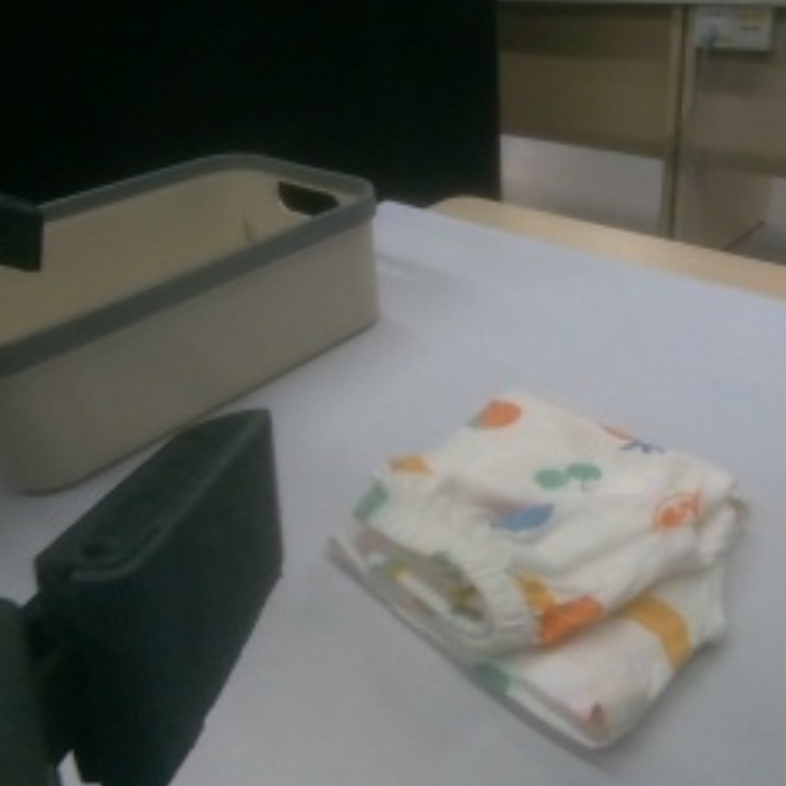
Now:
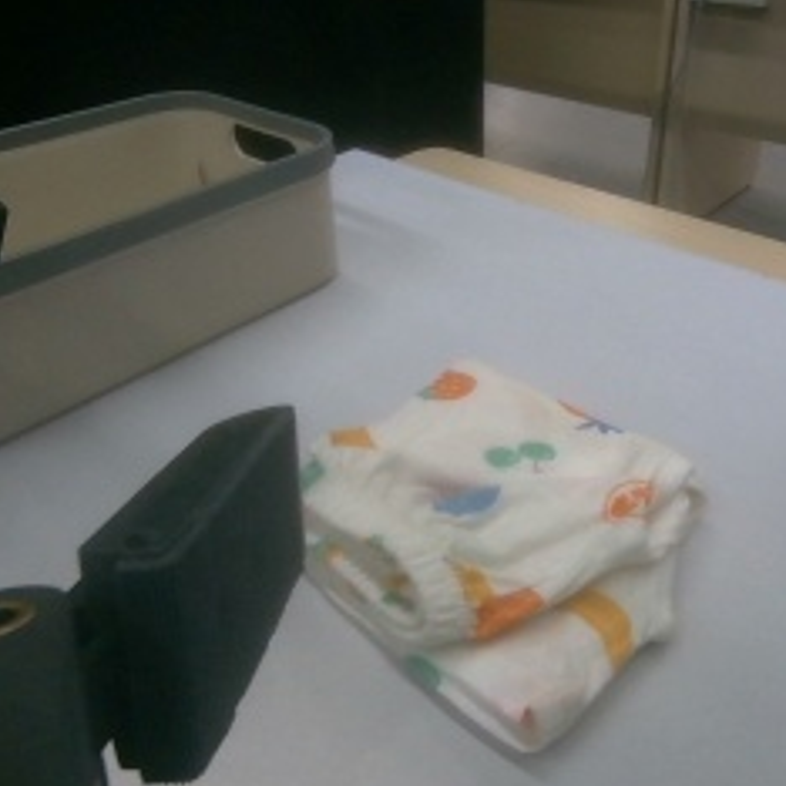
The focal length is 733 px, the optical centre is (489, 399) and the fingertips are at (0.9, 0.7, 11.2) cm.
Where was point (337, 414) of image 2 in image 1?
[392, 444]
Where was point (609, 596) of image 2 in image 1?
[664, 601]
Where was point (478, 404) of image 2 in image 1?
[525, 431]
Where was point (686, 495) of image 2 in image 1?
[731, 506]
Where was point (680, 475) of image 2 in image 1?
[723, 488]
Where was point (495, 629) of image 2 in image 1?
[559, 635]
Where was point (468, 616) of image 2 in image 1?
[532, 623]
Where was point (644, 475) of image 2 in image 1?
[689, 488]
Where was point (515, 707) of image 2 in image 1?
[583, 706]
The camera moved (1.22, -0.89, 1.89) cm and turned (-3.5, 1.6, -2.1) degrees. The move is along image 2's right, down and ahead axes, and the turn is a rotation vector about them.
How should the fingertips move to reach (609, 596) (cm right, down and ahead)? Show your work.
Same point in image 1: (664, 601)
Lens distortion: small
Corrected for the turn = (664, 601) rotated by (3.5, -1.6, 2.1) degrees = (634, 558)
Parallax in y = 558 - 596 = -38 px
Pixels from centre = 558 - 399 = 159 px
Depth = (focal length * move down - pixels from centre * move ahead) / parallax = (733 * (-0.89) - 159 * 1.89) / (-38) = (-652.37 - 300.51) / (-38) = -952.88 / (-38) = 25.1 cm
Right of the camera = (x - centre x) * depth / focal length = (609 - 489) * 25.1 / 733 = 4.1 cm
Down from the camera = (y - centre y) * depth / focal length = (596 - 399) * 25.1 / 733 = 6.7 cm
Offset = (right, down, depth) - fingertips = (4.1, 6.7, 25.1) - (0.9, 0.7, 11.2) = (3.2, 6.0, 13.9) cm
Would the fingertips close on that exact spot? no
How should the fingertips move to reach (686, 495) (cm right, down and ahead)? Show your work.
Same point in image 1: (731, 506)
Lens distortion: small
Corrected for the turn = (731, 506) rotated by (3.5, -1.6, 2.1) degrees = (704, 468)
Parallax in y = 468 - 495 = -27 px
Pixels from centre = 468 - 399 = 69 px
Depth = (focal length * move down - pixels from centre * move ahead) / parallax = (733 * (-0.89) - 69 * 1.89) / (-27) = (-652.37 - 130.41) / (-27) = -782.78 / (-27) = 29.0 cm
Right of the camera = (x - centre x) * depth / focal length = (686 - 489) * 29.0 / 733 = 7.8 cm
Down from the camera = (y - centre y) * depth / focal length = (495 - 399) * 29.0 / 733 = 3.8 cm
Offset = (right, down, depth) - fingertips = (7.8, 3.8, 29.0) - (0.9, 0.7, 11.2) = (6.9, 3.1, 17.8) cm
Would the fingertips close on that exact spot? no
